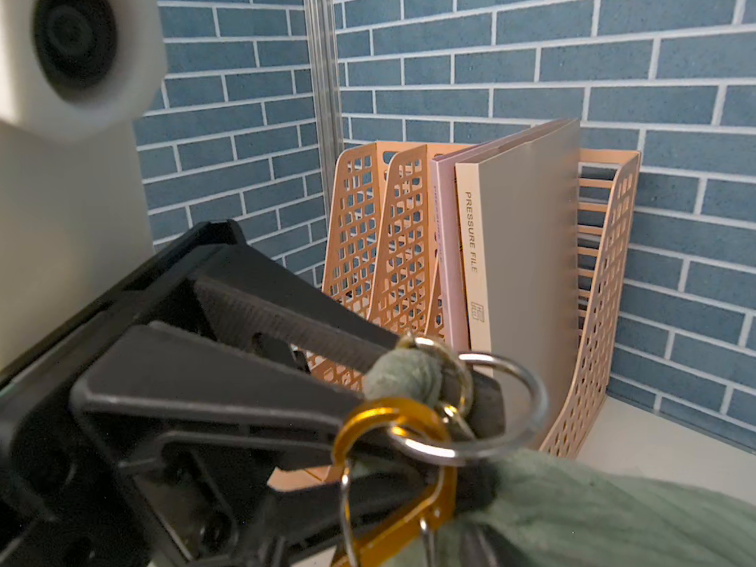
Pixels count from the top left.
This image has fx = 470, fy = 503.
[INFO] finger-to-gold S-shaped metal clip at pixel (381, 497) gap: 1cm
